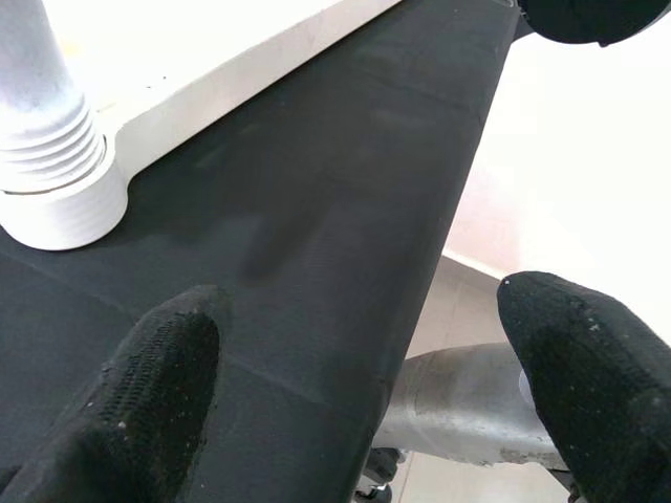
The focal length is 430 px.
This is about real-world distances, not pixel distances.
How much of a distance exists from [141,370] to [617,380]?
7.4cm

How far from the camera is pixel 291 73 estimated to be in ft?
1.041

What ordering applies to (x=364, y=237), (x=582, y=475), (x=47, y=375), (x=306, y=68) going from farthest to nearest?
1. (x=306, y=68)
2. (x=364, y=237)
3. (x=47, y=375)
4. (x=582, y=475)

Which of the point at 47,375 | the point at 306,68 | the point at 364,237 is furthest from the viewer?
the point at 306,68

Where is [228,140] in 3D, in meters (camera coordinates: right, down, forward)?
(-0.069, -0.068, 0.263)

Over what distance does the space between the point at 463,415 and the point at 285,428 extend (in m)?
0.248

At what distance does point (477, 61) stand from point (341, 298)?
0.908ft

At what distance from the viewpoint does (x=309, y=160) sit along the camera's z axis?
0.265 meters

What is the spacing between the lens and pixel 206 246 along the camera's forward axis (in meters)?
0.217

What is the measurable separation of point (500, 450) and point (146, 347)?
1.169ft

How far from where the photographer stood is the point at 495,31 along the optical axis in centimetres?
40.9

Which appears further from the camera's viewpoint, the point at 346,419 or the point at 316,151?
the point at 316,151

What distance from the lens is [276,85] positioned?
0.304m

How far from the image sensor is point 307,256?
0.223 metres

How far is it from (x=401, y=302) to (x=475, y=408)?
201 millimetres

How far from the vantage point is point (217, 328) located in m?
0.090

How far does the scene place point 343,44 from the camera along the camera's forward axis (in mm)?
357

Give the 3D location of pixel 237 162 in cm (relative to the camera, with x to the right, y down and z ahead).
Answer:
(-6.1, -5.3, 25.3)

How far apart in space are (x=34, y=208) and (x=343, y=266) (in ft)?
0.462

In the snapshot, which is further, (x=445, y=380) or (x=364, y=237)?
(x=445, y=380)

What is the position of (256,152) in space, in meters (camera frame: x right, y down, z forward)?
(-0.051, -0.061, 0.261)

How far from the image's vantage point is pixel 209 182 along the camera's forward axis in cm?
24.1
